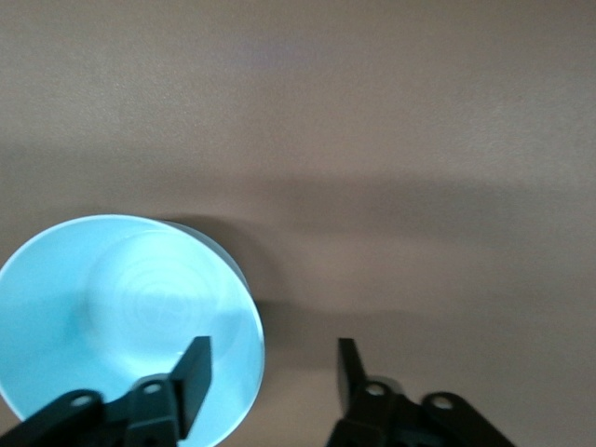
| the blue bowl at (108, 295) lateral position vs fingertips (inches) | left: 4 |
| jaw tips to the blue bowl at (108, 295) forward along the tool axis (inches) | 1 |
